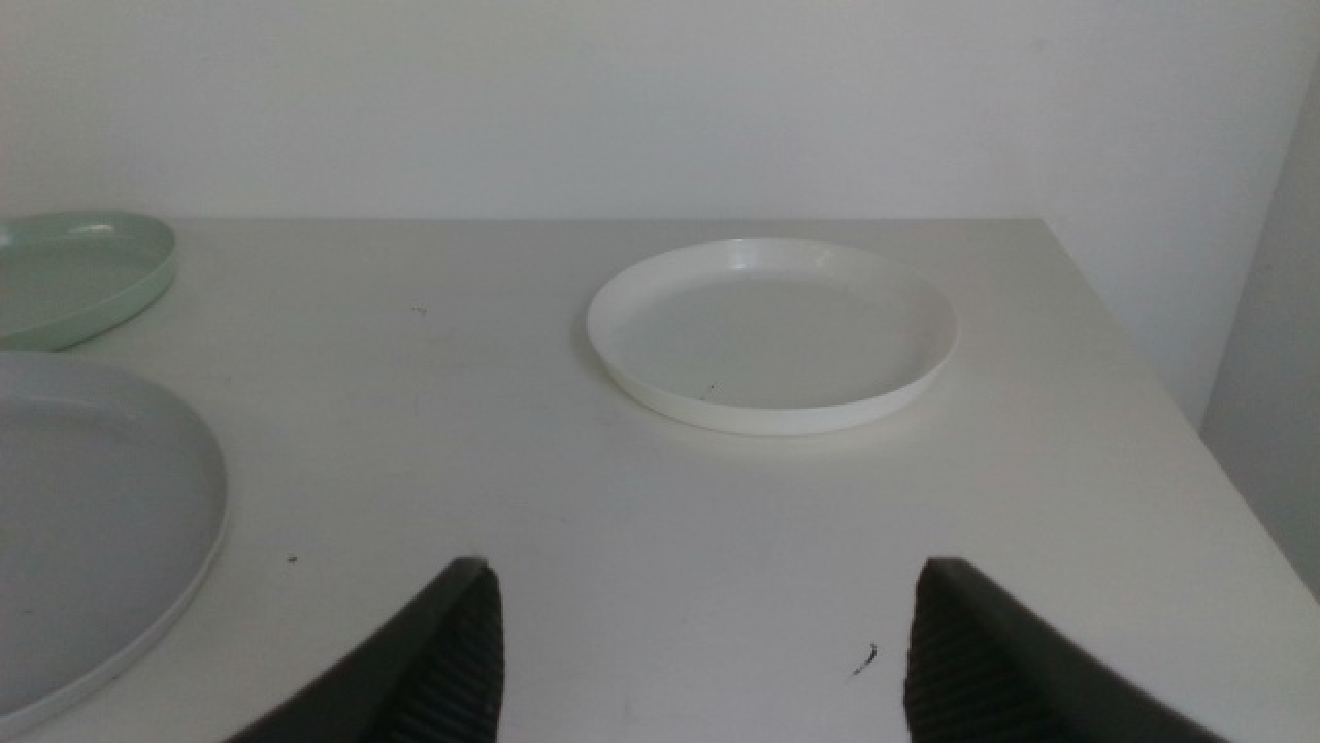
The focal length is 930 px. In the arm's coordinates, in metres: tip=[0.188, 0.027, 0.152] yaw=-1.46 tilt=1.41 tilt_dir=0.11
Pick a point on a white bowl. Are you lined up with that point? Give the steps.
White bowl: pixel (774, 333)
Going straight down, the gripper lands: below the image
Gap right in the image: about 0.049 m
Gap up in the image: about 0.347 m
Image right, in the arm's axes = (cos(yaw), sin(yaw)) = (cos(-1.46), sin(-1.46)) = (0.111, -0.994)
Image up, in the arm's axes = (-sin(yaw), cos(yaw)) = (0.994, 0.111)
Move = gap right * image right + gap up * image up = 0.049 * (0.111, -0.994) + 0.347 * (0.994, 0.111) = (0.350, -0.010) m
New position = tip + move = (0.188, 0.027) + (0.350, -0.010) = (0.538, 0.017) m
Length of the move = sqrt(0.350^2 + (-0.010)^2) = 0.350 m
Lined up (within 0.02 m)? 0.350 >= 0.02, so no
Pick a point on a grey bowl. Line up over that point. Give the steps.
Grey bowl: pixel (83, 519)
Going straight down, the gripper lands: below the image
Gap right in the image: about -0.240 m
Gap up in the image: about 0.206 m
Image right, in the arm's axes = (cos(yaw), sin(yaw)) = (cos(-1.46), sin(-1.46)) = (0.111, -0.994)
Image up, in the arm's axes = (-sin(yaw), cos(yaw)) = (0.994, 0.111)
Move = gap right * image right + gap up * image up = -0.240 * (0.111, -0.994) + 0.206 * (0.994, 0.111) = (0.178, 0.261) m
New position = tip + move = (0.188, 0.027) + (0.178, 0.261) = (0.366, 0.288) m
Length of the move = sqrt(0.178^2 + 0.261^2) = 0.316 m
Lined up already (within 0.02 m)? 0.316 >= 0.02, so no
